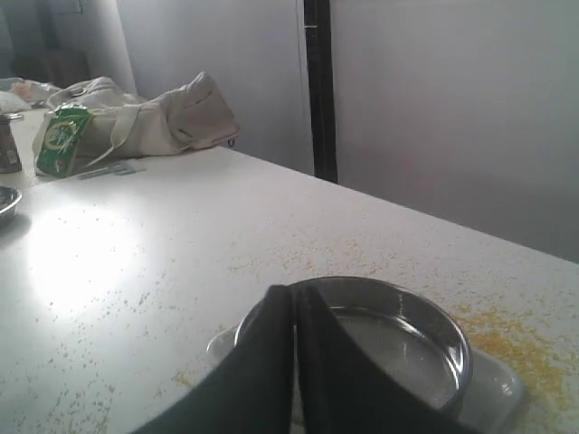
Q1. To get my fingers lined up with the white tray seen at [495, 391], which way and how far do I move sideways in centimetres?
A1. right by 17.5 centimeters

Q2. Forward distance along the gripper's pointing direction, fingertips to the white tray seen at [495, 391] in centimetres?
A2. 19.3 centimeters

